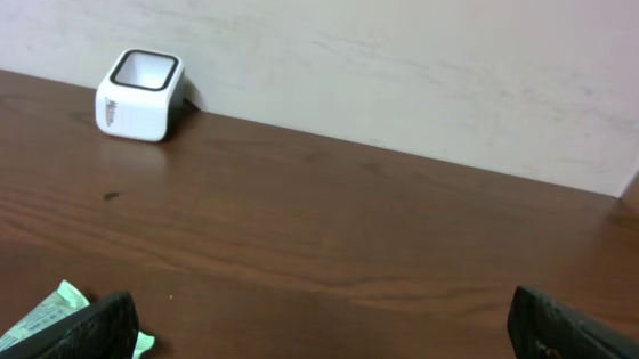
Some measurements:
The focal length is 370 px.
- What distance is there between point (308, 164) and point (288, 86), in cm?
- around 14.5 cm
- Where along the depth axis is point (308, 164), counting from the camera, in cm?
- around 52.2 cm
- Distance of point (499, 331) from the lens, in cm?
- around 32.4 cm
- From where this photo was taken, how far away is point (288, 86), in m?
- around 0.584 m
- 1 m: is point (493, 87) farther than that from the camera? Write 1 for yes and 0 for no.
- 0
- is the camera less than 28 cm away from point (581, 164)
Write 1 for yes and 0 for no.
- 0
